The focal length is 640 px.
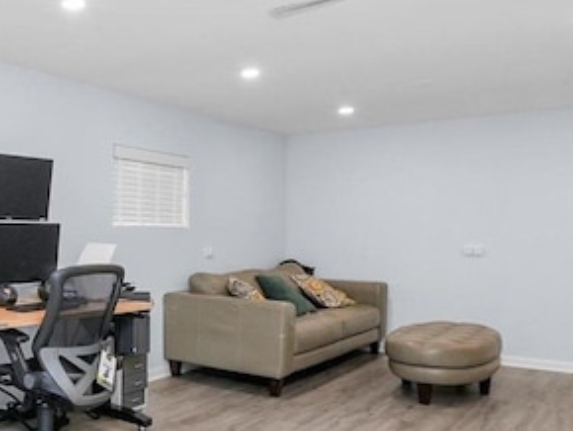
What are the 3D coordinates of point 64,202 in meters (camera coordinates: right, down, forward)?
(-1.64, -0.09, 4.57)

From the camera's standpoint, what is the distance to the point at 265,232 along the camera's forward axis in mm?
7072

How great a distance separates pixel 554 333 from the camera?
6.02m

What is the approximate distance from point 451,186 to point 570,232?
114 cm

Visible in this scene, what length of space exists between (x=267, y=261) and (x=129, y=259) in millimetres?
2217

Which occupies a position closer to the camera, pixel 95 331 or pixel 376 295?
pixel 95 331

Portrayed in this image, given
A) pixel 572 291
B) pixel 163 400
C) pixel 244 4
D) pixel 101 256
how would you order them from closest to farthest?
1. pixel 244 4
2. pixel 101 256
3. pixel 163 400
4. pixel 572 291

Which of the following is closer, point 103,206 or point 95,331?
point 95,331

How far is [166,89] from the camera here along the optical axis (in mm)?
5076

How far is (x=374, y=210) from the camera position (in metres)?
6.92

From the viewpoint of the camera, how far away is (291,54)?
4.16 m

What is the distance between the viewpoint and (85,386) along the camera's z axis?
321cm

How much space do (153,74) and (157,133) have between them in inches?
38.8

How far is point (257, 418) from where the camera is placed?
4.40m

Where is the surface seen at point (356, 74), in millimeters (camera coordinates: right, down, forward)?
(483, -1008, 4686)

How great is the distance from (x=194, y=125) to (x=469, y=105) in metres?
2.48

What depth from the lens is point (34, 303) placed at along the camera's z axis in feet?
11.9

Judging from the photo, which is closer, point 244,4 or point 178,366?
point 244,4

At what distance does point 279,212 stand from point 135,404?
353 cm

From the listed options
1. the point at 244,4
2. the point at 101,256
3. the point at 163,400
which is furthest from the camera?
the point at 163,400

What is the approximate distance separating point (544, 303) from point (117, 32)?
4503 millimetres

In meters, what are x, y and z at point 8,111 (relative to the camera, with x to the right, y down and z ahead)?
(-1.88, -0.70, 4.18)

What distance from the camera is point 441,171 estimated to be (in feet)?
21.6
